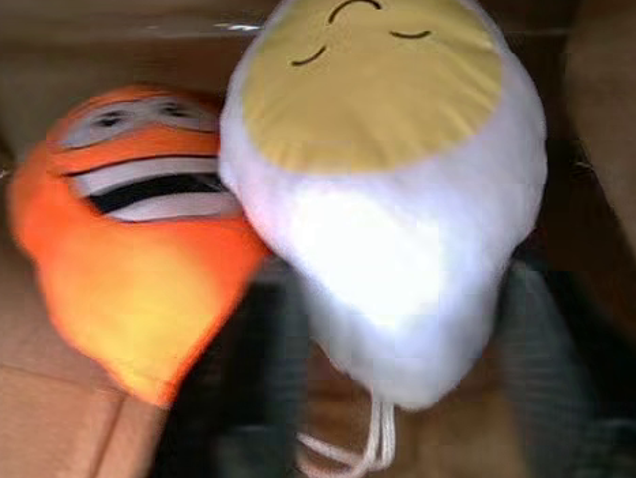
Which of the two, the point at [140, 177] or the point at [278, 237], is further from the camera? the point at [140, 177]
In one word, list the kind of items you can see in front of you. Plushies
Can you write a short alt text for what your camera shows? Two soft toys, one orange and one white with a yellow face, lie in what looks like a cardboard box.
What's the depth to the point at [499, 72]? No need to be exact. approximately 9cm
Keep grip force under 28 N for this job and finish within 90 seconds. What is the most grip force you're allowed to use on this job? You asked me to keep my grip force under 28 N.
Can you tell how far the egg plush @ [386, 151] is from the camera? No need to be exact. approximately 8cm
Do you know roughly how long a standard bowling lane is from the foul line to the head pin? It's about 18.3 metres, or 60 feet.
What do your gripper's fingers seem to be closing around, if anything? The white plush with a yellow face
